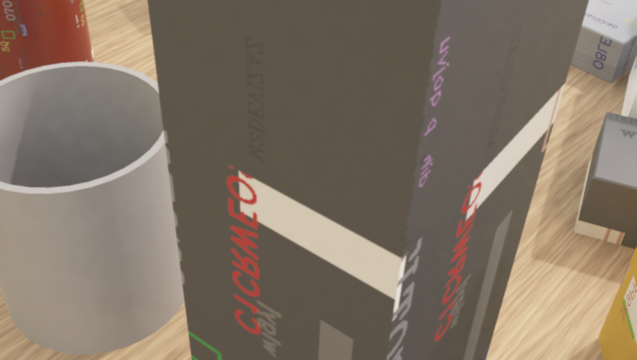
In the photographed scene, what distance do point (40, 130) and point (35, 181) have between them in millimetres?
25

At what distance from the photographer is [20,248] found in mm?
284

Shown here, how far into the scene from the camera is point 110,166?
358 millimetres

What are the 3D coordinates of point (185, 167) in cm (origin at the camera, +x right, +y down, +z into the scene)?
(-3.2, -0.3, 18.7)

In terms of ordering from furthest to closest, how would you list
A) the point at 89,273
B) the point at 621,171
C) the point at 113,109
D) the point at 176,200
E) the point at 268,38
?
the point at 621,171, the point at 113,109, the point at 89,273, the point at 176,200, the point at 268,38

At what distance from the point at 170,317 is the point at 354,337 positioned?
0.173 m

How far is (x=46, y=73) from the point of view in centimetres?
32.1

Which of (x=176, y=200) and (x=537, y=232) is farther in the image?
(x=537, y=232)

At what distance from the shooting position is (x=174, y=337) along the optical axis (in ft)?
1.085

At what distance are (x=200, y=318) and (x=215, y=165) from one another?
0.208 feet

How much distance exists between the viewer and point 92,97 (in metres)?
0.333

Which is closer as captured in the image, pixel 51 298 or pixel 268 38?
pixel 268 38

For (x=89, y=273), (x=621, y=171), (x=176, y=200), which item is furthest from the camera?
(x=621, y=171)

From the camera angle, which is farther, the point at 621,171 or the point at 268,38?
the point at 621,171

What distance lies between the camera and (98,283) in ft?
0.975

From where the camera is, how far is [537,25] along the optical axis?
164mm

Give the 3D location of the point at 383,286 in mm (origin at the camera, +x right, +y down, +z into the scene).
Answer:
(14, 22, 164)

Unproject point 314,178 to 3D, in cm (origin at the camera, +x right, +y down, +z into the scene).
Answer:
(-0.1, 0.0, 16.0)

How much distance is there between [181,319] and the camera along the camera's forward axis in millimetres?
338

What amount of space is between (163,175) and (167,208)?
1.7 cm

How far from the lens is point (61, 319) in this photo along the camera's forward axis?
30.8 cm

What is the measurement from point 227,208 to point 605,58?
1.188 ft

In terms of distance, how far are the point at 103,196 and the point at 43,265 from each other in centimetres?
4.0
